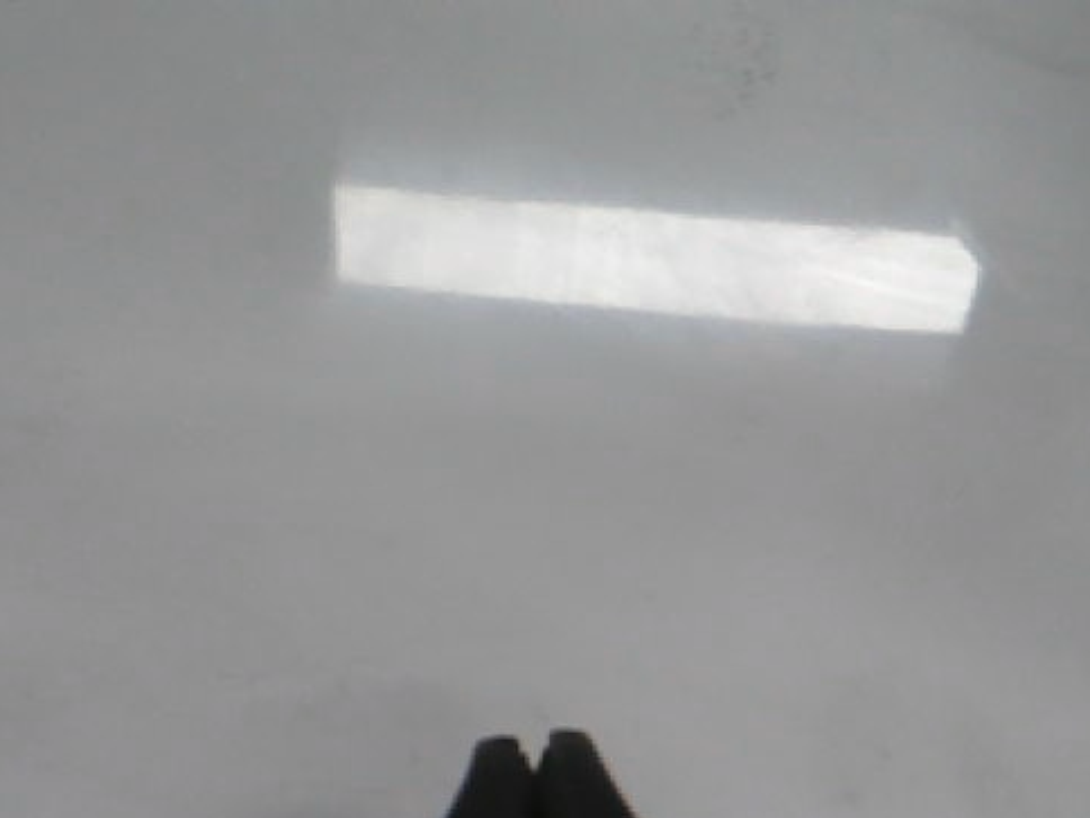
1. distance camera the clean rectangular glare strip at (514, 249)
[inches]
The clean rectangular glare strip at (514, 249) sits about 7.2 in away.
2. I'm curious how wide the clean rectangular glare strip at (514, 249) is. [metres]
I'd say 0.017 m.
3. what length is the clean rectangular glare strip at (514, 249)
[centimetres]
It comes to about 10.7 cm.
